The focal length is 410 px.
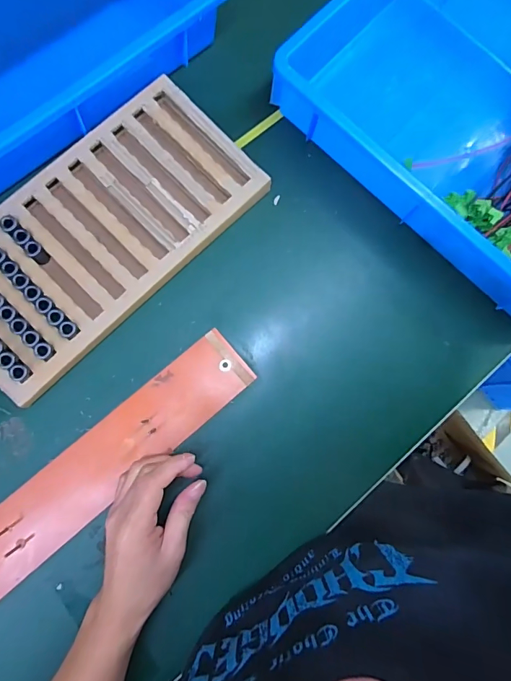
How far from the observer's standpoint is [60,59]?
0.50 m

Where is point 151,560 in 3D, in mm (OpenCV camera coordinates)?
(-88, 187, 343)

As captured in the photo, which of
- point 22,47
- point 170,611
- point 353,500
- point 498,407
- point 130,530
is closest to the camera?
point 130,530

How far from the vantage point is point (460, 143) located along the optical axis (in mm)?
531

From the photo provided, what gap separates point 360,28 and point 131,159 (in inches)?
12.19

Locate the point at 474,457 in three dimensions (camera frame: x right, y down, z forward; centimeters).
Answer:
(49.8, 26.9, 96.8)

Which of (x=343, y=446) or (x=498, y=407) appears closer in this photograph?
(x=343, y=446)

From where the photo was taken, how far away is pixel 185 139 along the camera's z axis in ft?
1.52

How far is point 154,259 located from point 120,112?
0.17m

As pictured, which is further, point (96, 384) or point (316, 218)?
point (316, 218)

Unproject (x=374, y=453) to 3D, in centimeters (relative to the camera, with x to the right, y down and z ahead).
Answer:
(13.2, 12.7, 46.9)

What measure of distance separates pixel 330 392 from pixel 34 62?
1.756 feet

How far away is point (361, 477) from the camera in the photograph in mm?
459

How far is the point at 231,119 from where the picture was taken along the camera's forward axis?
0.49m

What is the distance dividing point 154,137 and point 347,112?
0.23 m

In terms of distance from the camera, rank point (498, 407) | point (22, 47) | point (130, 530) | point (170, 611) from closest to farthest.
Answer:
point (130, 530)
point (170, 611)
point (22, 47)
point (498, 407)

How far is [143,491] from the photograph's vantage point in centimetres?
34.4

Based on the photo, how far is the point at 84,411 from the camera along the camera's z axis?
16.60 inches

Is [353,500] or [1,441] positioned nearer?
[1,441]

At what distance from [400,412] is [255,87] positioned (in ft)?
1.39

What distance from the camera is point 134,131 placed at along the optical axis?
1.491ft

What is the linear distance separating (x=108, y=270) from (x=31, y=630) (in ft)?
1.17

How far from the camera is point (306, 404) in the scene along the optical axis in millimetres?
470
